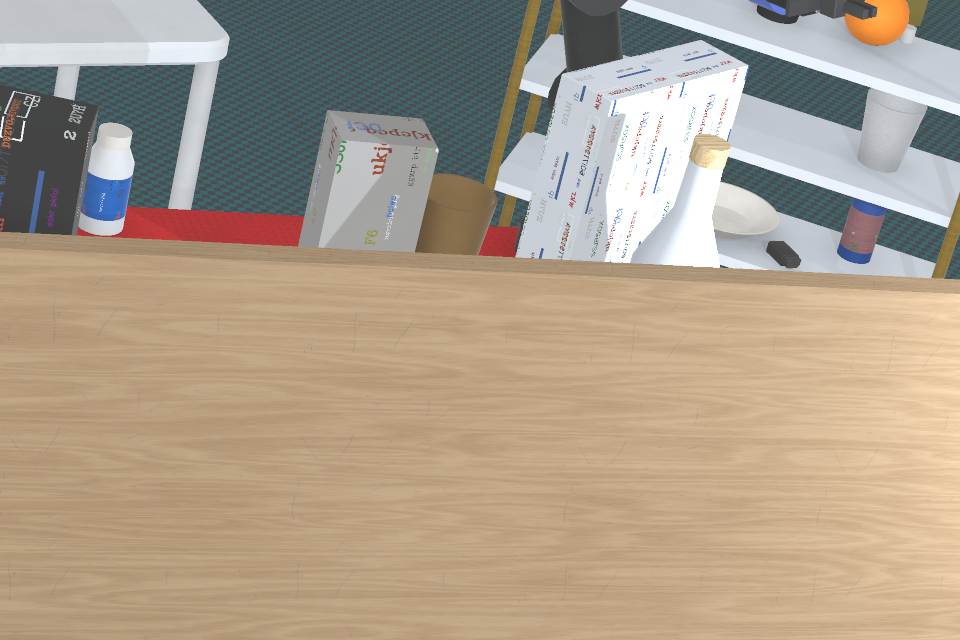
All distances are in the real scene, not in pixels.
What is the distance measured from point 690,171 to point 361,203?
341 mm

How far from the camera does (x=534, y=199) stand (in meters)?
2.425

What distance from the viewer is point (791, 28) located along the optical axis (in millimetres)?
3537

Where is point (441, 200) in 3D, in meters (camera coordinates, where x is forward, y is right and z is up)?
(2.606, -0.035, 0.108)

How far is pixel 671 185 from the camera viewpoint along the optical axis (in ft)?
8.132

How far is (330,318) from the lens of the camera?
68.94 inches

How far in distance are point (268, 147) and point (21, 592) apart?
2.542 meters

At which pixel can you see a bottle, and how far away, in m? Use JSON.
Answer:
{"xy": [108, 181], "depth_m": 2.559}

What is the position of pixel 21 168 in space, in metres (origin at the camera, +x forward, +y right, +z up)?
(2.430, -0.387, 0.128)

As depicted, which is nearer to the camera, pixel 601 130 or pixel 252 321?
pixel 252 321

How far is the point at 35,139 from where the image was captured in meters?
2.417

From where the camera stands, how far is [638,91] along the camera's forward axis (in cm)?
237.5

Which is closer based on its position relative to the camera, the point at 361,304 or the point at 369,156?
the point at 361,304

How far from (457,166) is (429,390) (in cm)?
259.5

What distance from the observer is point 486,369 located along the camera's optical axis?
71.10 inches

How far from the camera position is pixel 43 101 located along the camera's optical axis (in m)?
2.451

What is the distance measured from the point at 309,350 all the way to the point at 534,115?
2.060 meters

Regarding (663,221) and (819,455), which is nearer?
(819,455)
